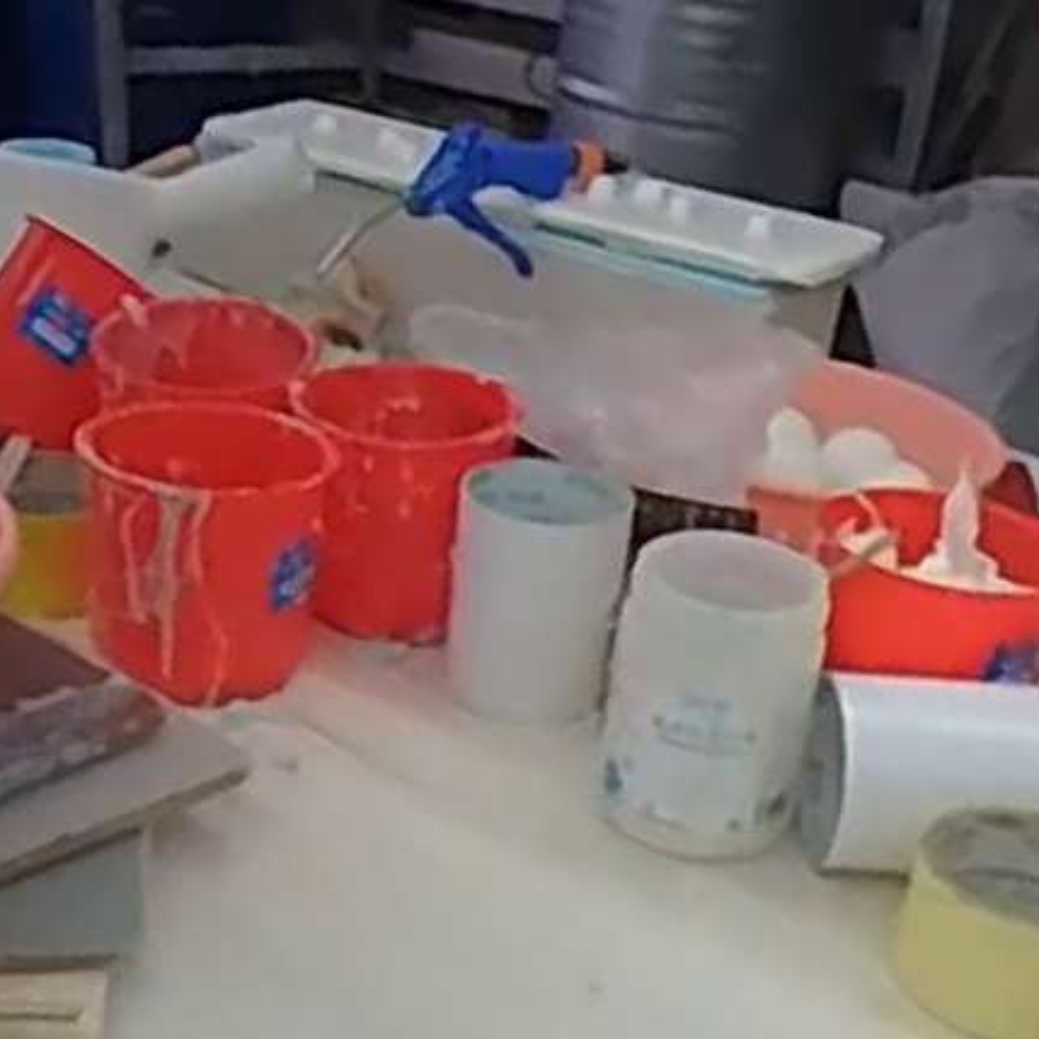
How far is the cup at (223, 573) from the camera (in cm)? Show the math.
Edges: (202, 400), (202, 708)
Physical size: about 14.6 cm
Size in the image = 708 - 400 = 308 px
Focal length: about 1930 px
Depth = focal length * physical size / size in the image = 1930 * 14.6 / 308 = 91.5 cm
